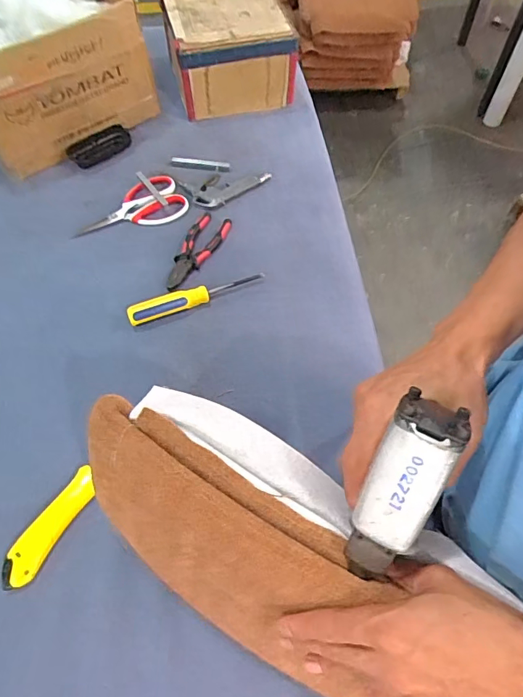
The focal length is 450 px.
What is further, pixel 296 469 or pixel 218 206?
pixel 218 206

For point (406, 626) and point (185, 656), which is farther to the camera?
point (185, 656)

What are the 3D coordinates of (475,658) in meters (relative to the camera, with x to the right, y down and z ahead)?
(0.121, 0.175, 0.256)

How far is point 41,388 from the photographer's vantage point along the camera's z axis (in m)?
0.59

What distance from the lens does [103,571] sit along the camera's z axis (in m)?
0.48

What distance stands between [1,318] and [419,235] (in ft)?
4.94

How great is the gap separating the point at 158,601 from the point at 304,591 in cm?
22.0

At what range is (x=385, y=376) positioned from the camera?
1.073ft

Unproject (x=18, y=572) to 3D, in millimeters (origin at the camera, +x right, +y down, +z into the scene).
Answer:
(-252, 233, 471)

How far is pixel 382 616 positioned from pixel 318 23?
6.653ft

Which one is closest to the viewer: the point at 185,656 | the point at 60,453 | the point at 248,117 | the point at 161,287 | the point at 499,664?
the point at 499,664

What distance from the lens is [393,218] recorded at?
1764 millimetres

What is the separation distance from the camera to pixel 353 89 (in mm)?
1950

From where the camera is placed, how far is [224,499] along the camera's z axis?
339mm

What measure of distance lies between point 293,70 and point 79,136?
1.354ft

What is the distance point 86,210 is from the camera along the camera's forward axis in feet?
2.51

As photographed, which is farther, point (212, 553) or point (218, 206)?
point (218, 206)

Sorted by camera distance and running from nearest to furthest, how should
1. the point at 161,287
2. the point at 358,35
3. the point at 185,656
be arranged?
1. the point at 185,656
2. the point at 161,287
3. the point at 358,35

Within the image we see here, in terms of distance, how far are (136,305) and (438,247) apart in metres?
1.39

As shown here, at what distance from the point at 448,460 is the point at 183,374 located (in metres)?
0.41

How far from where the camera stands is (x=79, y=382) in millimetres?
598

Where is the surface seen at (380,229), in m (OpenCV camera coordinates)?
(0.457, -0.454, 1.738)

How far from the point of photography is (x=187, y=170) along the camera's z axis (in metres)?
0.80
